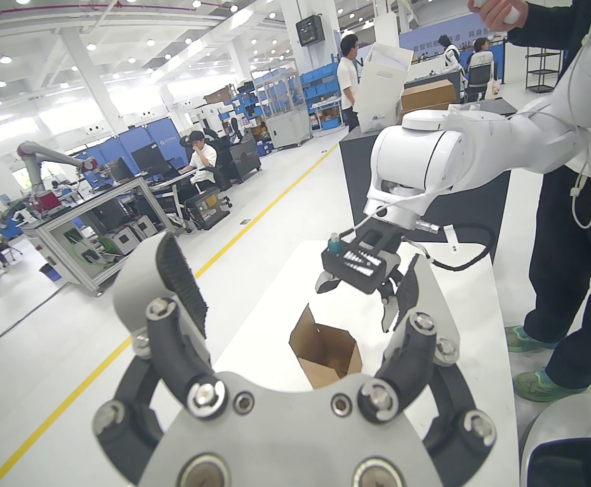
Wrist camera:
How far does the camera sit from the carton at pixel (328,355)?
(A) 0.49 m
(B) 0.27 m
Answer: A
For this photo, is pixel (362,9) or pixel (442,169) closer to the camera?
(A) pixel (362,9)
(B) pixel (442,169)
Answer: B
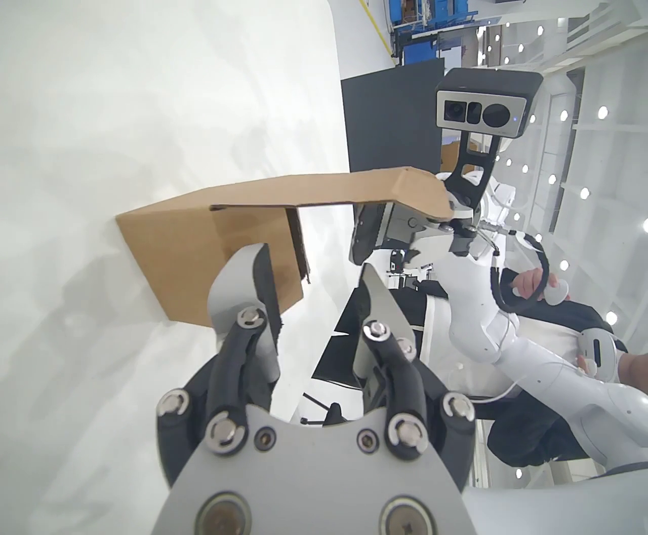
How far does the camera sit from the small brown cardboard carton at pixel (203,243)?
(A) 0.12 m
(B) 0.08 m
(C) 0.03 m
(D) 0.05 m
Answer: A
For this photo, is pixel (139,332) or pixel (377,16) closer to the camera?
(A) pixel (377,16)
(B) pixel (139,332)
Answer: B
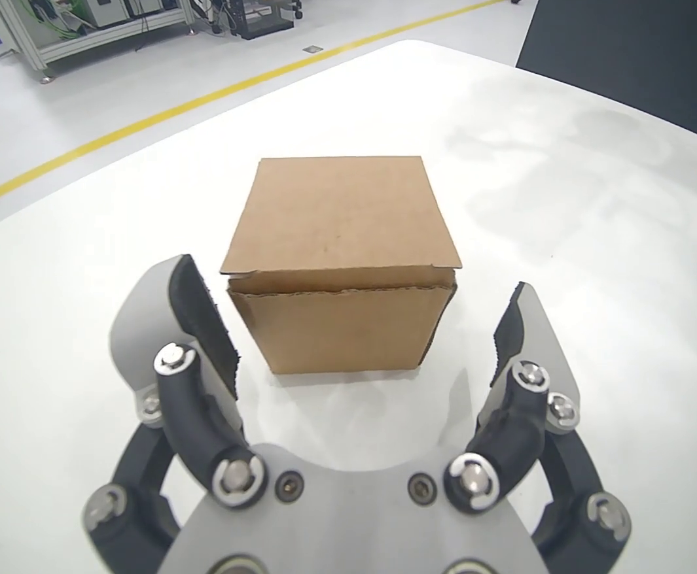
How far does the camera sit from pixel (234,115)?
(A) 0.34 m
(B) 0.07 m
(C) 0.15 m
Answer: A
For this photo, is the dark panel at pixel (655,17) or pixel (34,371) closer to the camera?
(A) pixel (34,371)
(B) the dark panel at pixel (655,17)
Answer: A
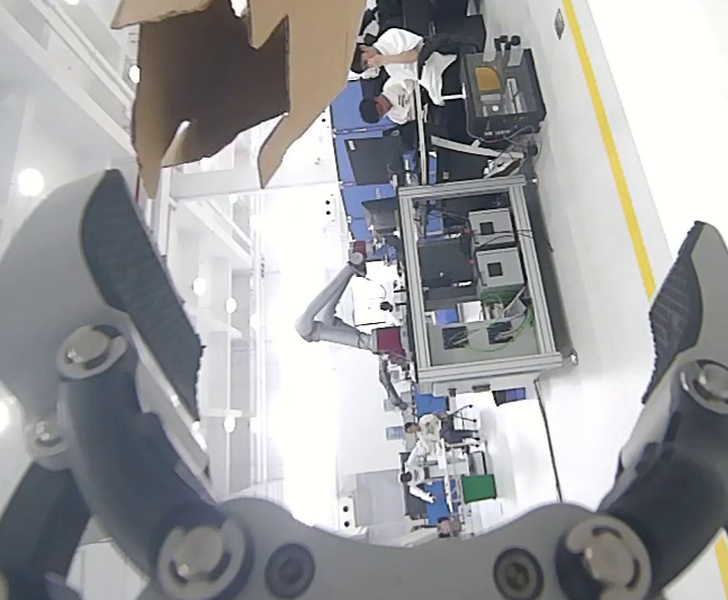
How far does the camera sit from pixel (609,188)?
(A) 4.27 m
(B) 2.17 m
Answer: B
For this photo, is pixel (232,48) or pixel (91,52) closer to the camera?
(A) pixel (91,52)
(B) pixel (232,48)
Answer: B
